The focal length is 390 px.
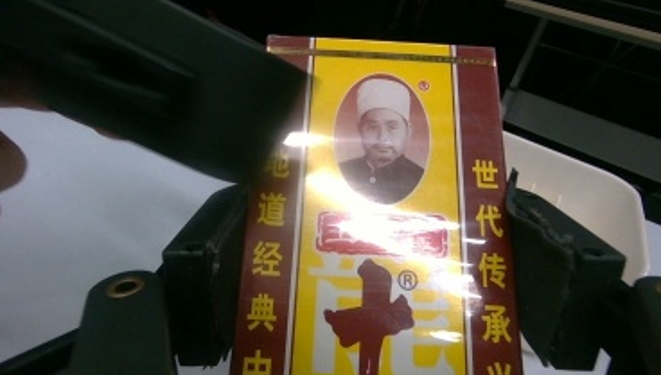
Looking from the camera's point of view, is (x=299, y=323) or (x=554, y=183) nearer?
(x=299, y=323)

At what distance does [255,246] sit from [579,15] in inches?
49.15

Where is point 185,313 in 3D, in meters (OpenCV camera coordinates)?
(-0.024, 0.021, 0.064)

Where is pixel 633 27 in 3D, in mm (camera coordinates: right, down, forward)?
(749, -396, 964)

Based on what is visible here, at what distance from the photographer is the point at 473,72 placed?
0.285ft

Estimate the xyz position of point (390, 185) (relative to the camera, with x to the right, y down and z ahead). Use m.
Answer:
(0.012, 0.000, 0.078)

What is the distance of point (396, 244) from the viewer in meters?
0.07

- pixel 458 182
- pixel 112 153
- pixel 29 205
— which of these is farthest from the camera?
pixel 112 153

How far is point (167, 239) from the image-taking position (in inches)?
11.58

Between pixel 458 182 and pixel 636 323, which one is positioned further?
pixel 458 182

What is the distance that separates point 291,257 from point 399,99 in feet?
0.13

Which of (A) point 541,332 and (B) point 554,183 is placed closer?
(A) point 541,332

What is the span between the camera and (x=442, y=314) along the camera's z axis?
0.228 ft

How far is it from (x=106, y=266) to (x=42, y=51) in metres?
0.25

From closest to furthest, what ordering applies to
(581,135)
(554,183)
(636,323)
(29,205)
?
(636,323)
(29,205)
(554,183)
(581,135)

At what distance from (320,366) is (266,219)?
2.8cm

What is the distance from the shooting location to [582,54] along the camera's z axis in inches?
63.04

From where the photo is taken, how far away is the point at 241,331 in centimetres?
6.9

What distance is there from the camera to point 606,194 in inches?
12.13

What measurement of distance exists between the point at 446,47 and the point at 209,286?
0.07 m

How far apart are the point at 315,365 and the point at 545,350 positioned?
1.57 inches

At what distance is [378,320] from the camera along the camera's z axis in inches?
2.72

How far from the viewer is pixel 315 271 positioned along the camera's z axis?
72mm
